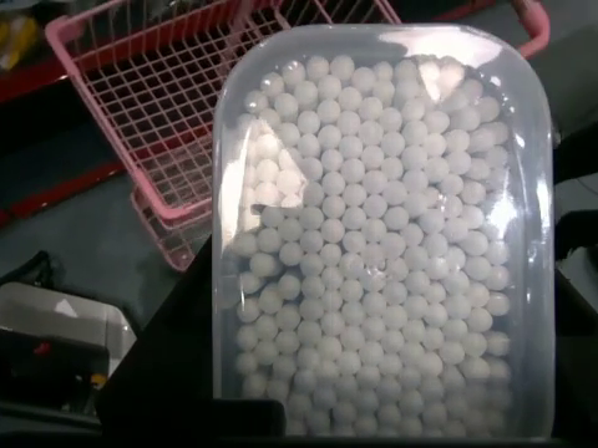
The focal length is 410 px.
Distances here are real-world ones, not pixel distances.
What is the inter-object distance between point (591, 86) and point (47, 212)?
7.546 ft

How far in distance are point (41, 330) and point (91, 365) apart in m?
0.13

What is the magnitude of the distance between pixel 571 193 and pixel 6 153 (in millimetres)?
2027

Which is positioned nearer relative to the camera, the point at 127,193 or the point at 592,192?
the point at 127,193

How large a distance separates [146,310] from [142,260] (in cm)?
14.4

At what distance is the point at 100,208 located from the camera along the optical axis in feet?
3.95

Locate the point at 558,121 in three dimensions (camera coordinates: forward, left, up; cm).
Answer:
(175.2, -117.9, 46.7)

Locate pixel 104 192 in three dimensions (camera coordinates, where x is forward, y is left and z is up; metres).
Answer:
(1.213, 0.560, 0.092)

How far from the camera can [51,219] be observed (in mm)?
1176

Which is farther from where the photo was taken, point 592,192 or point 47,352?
point 592,192

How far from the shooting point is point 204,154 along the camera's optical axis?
4.111 feet

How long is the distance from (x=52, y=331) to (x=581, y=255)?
1.86 m

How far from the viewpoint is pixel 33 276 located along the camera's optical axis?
3.724 ft

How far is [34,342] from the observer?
0.93 meters

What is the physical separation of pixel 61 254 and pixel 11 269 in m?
0.12

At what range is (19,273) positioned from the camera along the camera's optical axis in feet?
3.71

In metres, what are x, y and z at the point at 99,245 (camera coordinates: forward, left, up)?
(1.196, 0.566, -0.062)

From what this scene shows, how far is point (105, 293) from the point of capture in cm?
118.5

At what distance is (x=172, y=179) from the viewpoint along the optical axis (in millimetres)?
1253

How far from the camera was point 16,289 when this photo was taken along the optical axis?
94.2 centimetres
